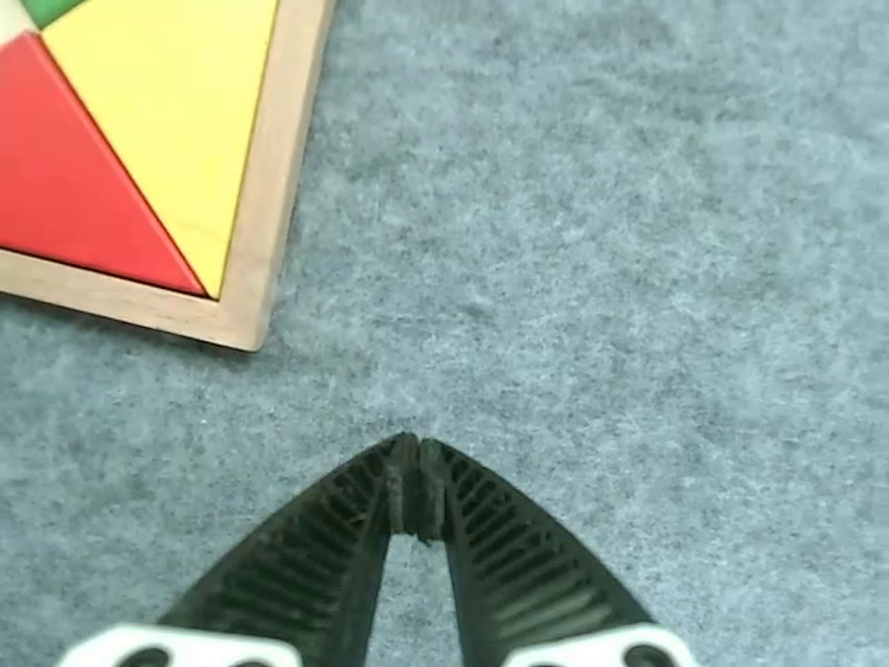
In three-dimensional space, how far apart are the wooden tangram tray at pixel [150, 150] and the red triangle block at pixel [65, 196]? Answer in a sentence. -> The distance separating the wooden tangram tray at pixel [150, 150] and the red triangle block at pixel [65, 196] is roughly 2.3 centimetres.
